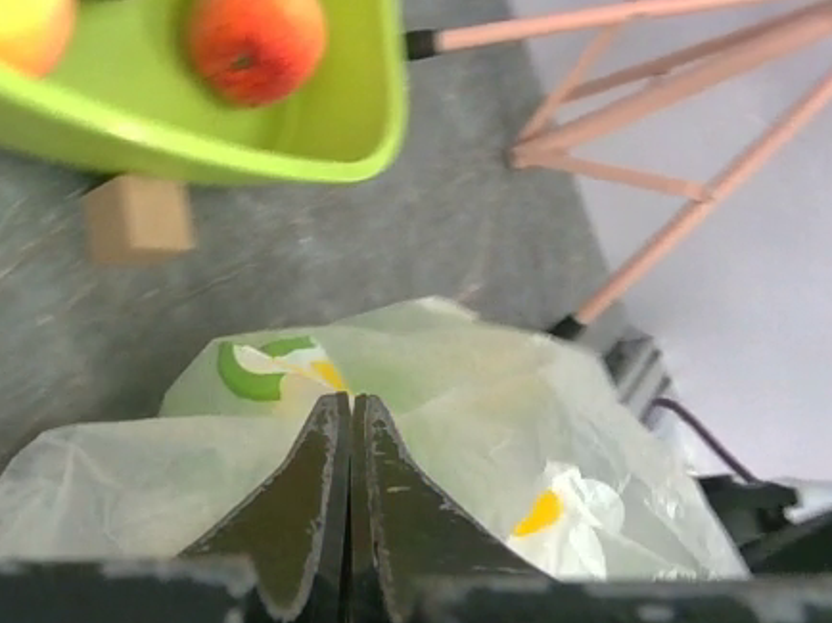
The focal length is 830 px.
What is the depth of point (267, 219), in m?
0.425
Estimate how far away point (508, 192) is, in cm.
64.9
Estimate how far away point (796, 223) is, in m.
0.714
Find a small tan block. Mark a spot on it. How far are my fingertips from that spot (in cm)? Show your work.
Where the fingertips would meet: at (351, 409), depth ≈ 14.9 cm
Small tan block: at (135, 217), depth ≈ 32.2 cm
Forward = object depth − fingertip depth = 32.2 − 14.9 = 17.3 cm
Right of the fingertips ≈ -8.6 cm
Down from the fingertips ≈ -5.3 cm
Total distance = √(forward² + right² + down²) = √(17.3² + (-8.6)² + (-5.3)²) = 20.0 cm
